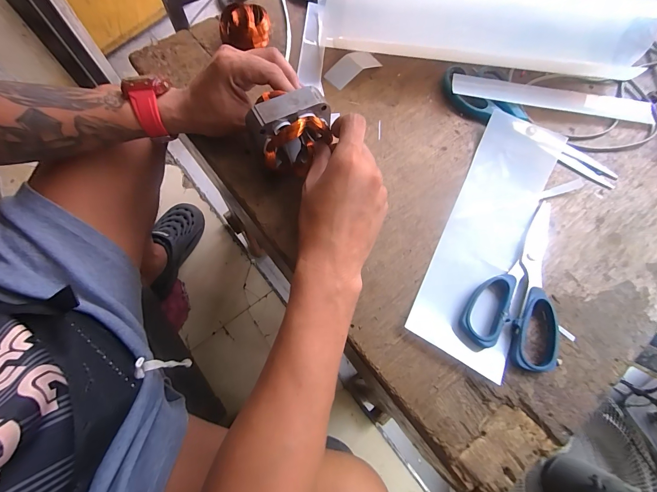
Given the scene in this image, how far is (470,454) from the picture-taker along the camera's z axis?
25.4 cm

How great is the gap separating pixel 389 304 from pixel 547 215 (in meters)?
0.21

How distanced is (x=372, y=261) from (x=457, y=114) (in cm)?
22.8

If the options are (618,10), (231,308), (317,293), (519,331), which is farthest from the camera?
(231,308)

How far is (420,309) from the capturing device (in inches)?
11.38

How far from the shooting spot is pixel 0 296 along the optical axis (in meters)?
0.35

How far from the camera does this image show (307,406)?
215mm

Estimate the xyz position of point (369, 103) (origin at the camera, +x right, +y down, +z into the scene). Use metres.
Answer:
(0.052, -0.181, 0.386)

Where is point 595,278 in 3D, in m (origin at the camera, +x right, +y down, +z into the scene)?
(0.272, 0.034, 0.309)

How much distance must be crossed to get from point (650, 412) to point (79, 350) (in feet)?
4.06

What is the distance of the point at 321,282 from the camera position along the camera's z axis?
23.7 centimetres

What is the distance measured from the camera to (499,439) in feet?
0.85

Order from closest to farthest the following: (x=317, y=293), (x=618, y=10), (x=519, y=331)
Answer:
(x=317, y=293) < (x=519, y=331) < (x=618, y=10)

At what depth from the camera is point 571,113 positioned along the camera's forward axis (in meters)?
0.38

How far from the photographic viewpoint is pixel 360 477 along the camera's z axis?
0.25m

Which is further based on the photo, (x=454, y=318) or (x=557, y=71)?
(x=557, y=71)

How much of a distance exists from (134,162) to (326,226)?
30.9 cm

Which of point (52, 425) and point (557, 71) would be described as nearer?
point (52, 425)

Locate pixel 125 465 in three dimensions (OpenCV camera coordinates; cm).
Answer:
(-20.2, 21.9, 30.3)

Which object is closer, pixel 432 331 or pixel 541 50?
pixel 432 331

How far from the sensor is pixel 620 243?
1.069ft

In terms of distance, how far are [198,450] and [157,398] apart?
95 mm

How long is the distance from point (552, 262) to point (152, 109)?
446 millimetres
